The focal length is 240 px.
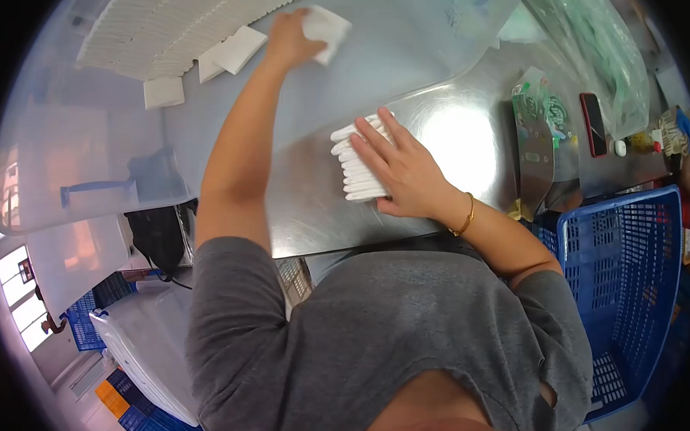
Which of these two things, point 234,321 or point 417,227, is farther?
point 417,227

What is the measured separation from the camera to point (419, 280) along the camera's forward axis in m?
0.238

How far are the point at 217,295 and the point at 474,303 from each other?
241 mm

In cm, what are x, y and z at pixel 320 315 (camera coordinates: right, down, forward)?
(-2.2, 9.1, 20.0)

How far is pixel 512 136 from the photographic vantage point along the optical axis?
36.3cm

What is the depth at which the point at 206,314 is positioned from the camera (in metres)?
0.156

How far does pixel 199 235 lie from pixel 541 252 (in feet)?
1.417

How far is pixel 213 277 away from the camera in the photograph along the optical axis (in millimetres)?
178

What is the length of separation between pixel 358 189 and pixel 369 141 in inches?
2.79

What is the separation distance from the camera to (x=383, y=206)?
1.112 ft

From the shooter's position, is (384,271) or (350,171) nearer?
(384,271)

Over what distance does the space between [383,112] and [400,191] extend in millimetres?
112

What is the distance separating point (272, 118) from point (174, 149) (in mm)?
370

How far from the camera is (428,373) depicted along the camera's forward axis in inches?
6.22

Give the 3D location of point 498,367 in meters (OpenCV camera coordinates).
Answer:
(0.126, 0.125, 0.132)

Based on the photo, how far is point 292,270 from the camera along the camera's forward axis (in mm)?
965

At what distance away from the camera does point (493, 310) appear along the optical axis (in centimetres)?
18.4

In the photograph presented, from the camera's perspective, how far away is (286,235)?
0.455m

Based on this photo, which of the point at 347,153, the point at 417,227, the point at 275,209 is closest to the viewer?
the point at 347,153

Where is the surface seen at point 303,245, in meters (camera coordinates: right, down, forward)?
(-0.080, 0.057, 0.449)

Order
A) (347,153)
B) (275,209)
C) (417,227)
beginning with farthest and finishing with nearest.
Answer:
(275,209) → (417,227) → (347,153)

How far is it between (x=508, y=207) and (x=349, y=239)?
1.059ft
